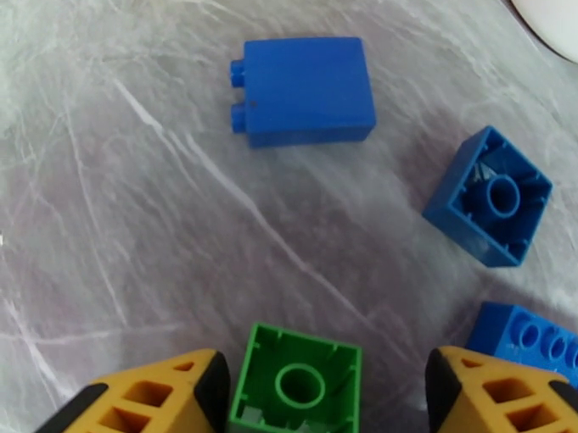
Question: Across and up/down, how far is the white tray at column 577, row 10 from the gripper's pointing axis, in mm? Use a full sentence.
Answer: The gripper should go 104 mm to the right and 104 mm up.

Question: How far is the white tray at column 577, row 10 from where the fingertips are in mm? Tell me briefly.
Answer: Something like 163 mm.

